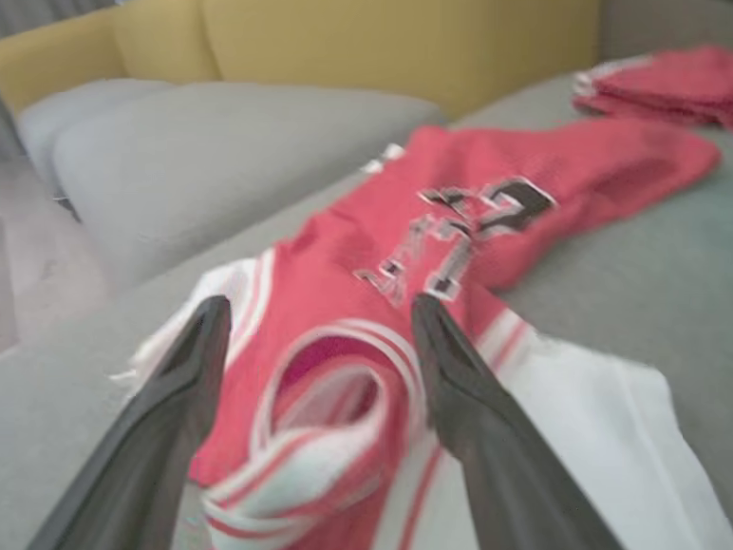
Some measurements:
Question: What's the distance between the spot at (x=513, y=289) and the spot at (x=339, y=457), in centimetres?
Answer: about 16.8 centimeters

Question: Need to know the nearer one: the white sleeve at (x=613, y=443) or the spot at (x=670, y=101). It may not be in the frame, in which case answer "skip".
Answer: the white sleeve at (x=613, y=443)

